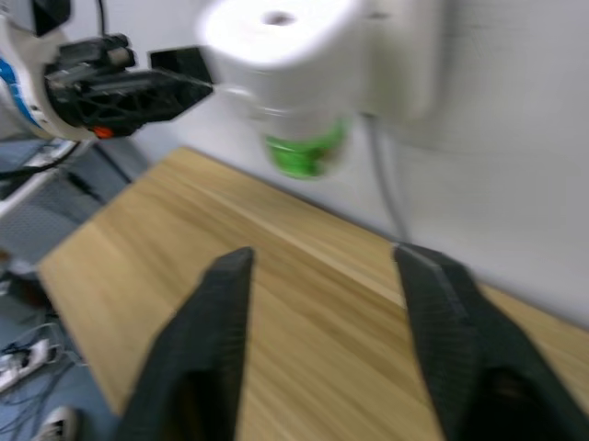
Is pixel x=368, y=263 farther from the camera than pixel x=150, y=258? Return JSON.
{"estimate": false}
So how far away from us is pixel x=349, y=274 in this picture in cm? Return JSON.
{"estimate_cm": 32}
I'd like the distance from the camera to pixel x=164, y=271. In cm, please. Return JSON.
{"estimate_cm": 40}
